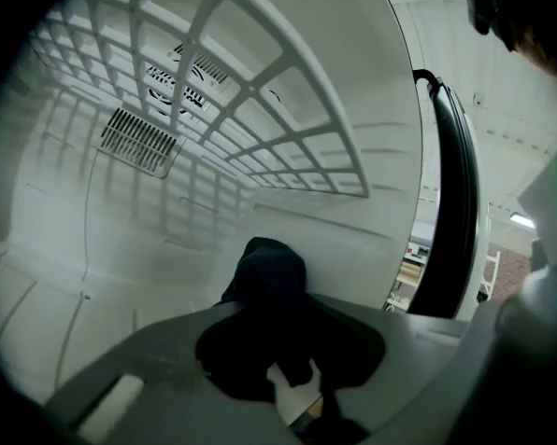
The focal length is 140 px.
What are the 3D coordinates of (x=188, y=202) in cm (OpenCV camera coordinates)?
(-11.7, -2.6, 16.7)

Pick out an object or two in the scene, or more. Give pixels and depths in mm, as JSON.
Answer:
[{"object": "cloth", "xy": [271, 277], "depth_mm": 90}]

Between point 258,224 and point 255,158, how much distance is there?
8.9 cm

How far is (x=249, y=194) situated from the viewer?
217mm

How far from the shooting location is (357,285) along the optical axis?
9.1cm

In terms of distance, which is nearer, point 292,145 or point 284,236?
point 284,236

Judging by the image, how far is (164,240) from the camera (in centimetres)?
15.5

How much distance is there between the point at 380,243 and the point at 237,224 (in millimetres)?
186

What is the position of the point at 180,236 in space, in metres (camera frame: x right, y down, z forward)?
(-0.130, 0.018, 0.168)

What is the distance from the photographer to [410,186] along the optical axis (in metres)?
0.085

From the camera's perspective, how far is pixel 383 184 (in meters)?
0.099

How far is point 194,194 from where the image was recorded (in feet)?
0.558

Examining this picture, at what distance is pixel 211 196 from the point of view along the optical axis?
185mm

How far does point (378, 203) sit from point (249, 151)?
0.117 meters

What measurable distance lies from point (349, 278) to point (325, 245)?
3.4 centimetres

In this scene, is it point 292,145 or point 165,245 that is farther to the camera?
point 292,145

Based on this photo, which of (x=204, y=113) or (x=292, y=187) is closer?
(x=204, y=113)

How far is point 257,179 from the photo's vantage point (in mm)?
186
